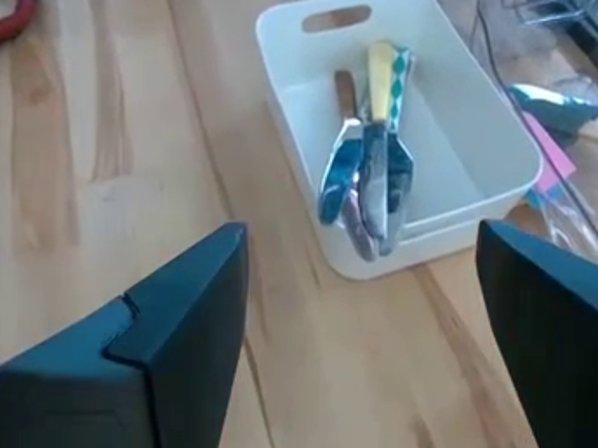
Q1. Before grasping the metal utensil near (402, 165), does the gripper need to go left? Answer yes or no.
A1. No

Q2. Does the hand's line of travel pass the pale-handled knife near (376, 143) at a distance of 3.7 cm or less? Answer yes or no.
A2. No

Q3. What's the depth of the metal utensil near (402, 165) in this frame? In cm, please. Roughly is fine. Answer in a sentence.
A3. The camera's distance to the metal utensil near (402, 165) comes out to 36 cm.

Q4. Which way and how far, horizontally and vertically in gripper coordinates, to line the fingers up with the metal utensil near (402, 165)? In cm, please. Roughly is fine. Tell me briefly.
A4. You'd move 4 cm right and 8 cm down.

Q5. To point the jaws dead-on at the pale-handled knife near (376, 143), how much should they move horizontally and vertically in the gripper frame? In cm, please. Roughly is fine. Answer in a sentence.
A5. It's 2 cm right and 7 cm down in the gripper's frame.

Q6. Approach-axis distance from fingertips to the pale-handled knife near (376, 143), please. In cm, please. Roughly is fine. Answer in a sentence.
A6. The forward offset of the pale-handled knife near (376, 143) from the gripper's fingertips along the tool axis is 25 cm.

